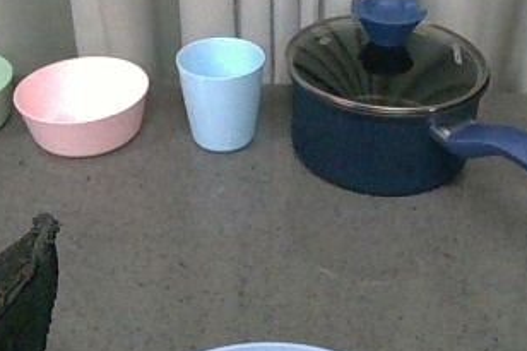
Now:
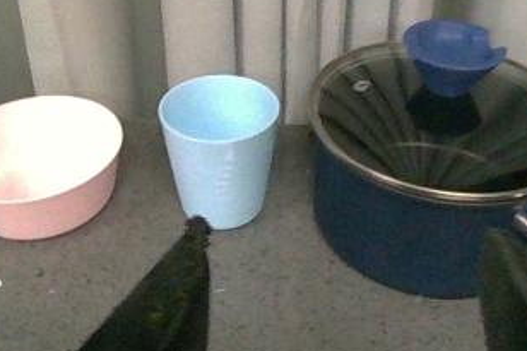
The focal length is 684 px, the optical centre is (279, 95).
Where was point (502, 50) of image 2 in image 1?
[424, 11]
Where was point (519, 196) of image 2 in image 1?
[432, 110]
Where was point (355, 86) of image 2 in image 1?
[320, 41]
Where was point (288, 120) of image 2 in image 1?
[276, 79]
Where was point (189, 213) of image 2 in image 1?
[197, 138]
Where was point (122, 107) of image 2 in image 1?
[146, 70]
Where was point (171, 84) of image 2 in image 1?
[186, 50]
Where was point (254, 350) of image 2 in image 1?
[243, 224]
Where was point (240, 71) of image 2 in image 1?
[239, 39]
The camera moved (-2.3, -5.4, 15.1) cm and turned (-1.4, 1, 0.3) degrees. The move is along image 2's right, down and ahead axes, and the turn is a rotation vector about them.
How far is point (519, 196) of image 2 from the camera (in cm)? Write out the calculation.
In image 1: (432, 110)
Lens distortion: small
Without the rotation = (432, 110) rotated by (1.4, -1, -0.3) degrees = (420, 92)
Disparity in y = 92 - 196 = -104 px
Pixels from centre = 92 - 95 = -3 px
Depth = (focal length * move down - pixels from centre * move ahead) / disparity = (684 * (-5.4) - (-3) * 15.1) / (-104) = (-3693.6 - (-45.3)) / (-104) = -3648.3 / (-104) = 35.1 cm
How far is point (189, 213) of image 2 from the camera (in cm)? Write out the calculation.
In image 1: (197, 138)
Lens distortion: small
Without the rotation = (197, 138) rotated by (1.4, -1, -0.3) degrees = (185, 122)
Disparity in y = 122 - 213 = -91 px
Pixels from centre = 122 - 95 = 27 px
Depth = (focal length * move down - pixels from centre * move ahead) / disparity = (684 * (-5.4) - 27 * 15.1) / (-91) = (-3693.6 - 407.7) / (-91) = -4101.3 / (-91) = 45.1 cm
